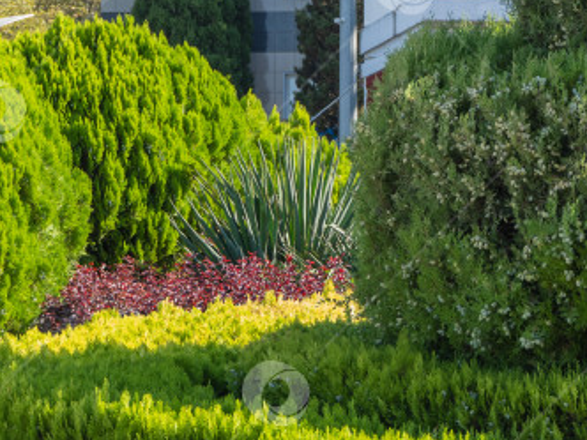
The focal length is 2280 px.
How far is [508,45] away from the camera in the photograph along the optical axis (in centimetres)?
969

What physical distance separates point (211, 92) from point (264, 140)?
720 mm

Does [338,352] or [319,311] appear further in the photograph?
[319,311]

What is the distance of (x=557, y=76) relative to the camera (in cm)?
844

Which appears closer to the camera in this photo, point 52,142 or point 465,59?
point 465,59

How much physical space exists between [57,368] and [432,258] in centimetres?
194

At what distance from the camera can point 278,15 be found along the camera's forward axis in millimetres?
60701

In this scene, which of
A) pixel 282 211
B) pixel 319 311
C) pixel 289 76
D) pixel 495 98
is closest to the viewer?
pixel 495 98

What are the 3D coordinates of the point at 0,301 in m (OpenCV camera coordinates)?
(-1.74, 0.49, 13.67)

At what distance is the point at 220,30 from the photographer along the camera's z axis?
187 feet

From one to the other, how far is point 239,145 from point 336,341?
9.42 meters

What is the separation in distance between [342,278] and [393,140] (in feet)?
24.2

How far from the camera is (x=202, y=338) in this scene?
1115cm

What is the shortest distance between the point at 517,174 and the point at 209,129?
10620 millimetres

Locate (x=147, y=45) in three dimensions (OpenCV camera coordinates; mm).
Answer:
(-1174, -1410, 18493)

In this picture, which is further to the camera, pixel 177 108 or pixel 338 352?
pixel 177 108

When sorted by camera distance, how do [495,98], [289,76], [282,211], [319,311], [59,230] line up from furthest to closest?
[289,76] → [282,211] → [59,230] → [319,311] → [495,98]

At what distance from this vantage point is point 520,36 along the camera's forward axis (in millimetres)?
9763

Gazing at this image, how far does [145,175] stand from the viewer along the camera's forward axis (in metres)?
17.7

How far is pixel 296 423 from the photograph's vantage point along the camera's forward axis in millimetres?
7840

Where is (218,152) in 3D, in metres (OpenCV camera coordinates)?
(-0.62, -0.56, 18.95)

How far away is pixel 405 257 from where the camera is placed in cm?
916

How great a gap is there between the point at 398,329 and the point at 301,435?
2211mm
